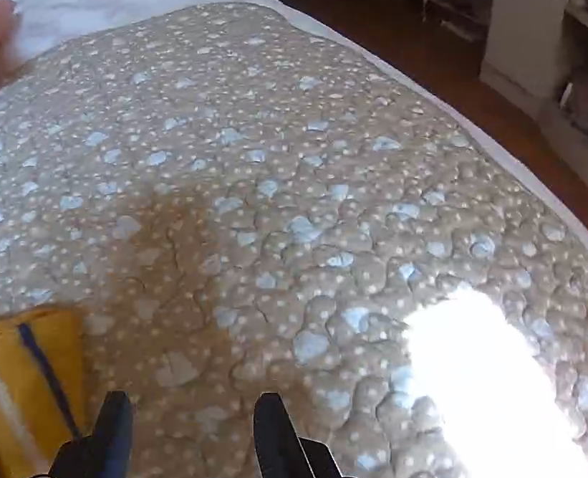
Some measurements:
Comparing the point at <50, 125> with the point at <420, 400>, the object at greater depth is the point at <50, 125>.
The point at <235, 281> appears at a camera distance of 20.2 cm.
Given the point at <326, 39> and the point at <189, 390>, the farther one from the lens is the point at <326, 39>.
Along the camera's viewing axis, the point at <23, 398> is 13.0 cm out.
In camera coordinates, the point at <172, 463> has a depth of 14.4 cm.
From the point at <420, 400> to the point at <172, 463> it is 10.0 cm.
